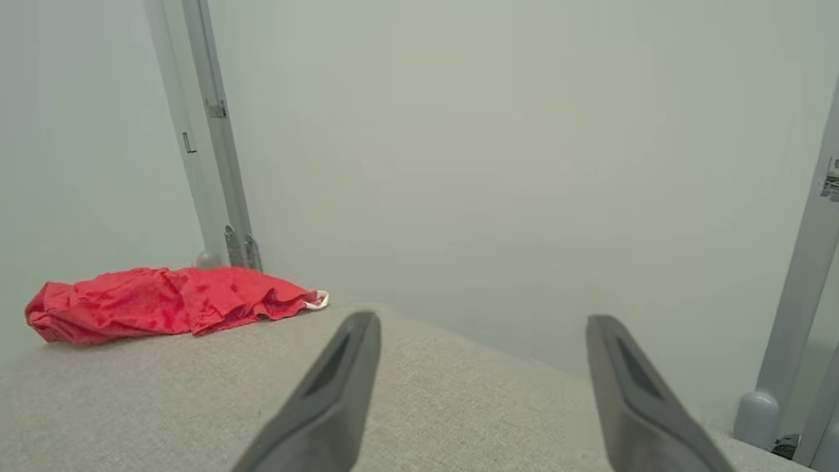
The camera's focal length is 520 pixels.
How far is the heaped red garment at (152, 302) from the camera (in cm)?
46.6
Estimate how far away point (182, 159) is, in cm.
90.7
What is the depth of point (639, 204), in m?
0.589
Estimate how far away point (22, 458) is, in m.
0.321
